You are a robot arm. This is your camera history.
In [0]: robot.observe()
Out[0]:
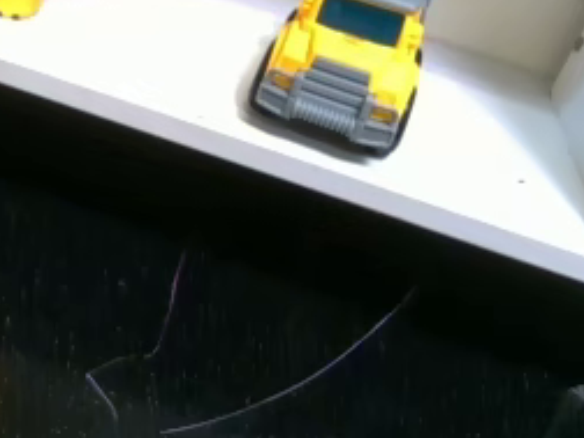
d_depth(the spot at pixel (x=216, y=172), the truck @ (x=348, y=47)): 158 mm
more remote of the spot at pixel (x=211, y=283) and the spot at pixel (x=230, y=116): the spot at pixel (x=211, y=283)
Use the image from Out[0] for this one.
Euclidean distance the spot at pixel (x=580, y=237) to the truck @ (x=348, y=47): 117 mm
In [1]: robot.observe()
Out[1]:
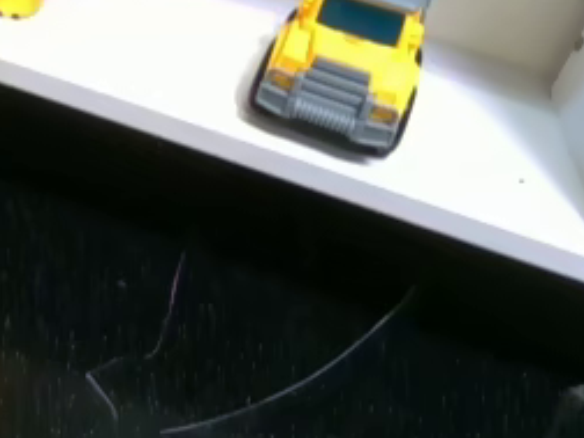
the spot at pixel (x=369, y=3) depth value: 307 mm
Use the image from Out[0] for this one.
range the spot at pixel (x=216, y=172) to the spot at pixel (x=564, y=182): 193 mm
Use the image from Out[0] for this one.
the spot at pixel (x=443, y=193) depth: 314 mm
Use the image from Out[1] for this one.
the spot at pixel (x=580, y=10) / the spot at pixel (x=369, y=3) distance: 180 mm
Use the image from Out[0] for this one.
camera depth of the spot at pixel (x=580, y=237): 319 mm
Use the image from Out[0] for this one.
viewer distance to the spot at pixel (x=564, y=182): 355 mm
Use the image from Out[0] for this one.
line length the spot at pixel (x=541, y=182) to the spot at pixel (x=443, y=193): 57 mm
